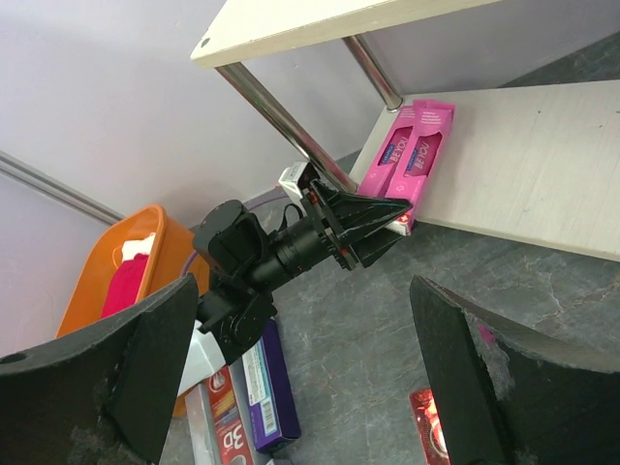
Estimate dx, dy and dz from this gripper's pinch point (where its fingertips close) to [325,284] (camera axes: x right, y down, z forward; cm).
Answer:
(2.8, 6.0, 45.0)

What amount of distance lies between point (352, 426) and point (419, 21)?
20.89 inches

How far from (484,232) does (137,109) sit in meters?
0.584

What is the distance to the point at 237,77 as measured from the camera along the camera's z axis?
388 mm

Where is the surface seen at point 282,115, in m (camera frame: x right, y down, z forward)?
(-0.030, -0.136, 0.438)

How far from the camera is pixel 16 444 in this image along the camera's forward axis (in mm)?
60

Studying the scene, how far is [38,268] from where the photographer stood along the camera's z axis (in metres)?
0.766

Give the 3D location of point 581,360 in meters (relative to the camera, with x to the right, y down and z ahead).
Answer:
(0.050, 0.023, 0.068)

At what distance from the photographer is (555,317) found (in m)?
0.390

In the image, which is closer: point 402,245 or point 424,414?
point 424,414

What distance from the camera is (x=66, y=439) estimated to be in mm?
69

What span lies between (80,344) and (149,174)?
777mm

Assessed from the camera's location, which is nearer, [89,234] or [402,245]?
[402,245]

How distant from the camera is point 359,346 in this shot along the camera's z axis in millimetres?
512

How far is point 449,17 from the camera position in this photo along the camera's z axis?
49.4 centimetres

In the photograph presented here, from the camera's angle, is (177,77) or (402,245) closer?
(402,245)

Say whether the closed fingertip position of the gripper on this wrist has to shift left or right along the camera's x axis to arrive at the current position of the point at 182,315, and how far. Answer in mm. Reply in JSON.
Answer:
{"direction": "left", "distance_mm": 42}

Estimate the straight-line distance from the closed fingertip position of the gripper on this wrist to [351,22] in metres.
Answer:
0.175

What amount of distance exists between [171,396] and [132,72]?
0.605 meters

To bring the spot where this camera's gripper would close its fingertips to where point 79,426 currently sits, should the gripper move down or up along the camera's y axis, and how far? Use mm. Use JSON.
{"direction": "down", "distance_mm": 17}

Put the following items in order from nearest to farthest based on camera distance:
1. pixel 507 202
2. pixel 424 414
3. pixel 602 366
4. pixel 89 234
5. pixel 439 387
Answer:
pixel 602 366 → pixel 439 387 → pixel 424 414 → pixel 507 202 → pixel 89 234

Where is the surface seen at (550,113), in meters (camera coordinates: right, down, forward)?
(0.277, -0.136, 0.428)

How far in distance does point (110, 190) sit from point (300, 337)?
0.565m

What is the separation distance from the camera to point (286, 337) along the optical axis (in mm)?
596

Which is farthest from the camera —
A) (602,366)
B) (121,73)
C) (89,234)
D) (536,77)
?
(89,234)

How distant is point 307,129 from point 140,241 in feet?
1.398

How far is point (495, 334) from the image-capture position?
8.7cm
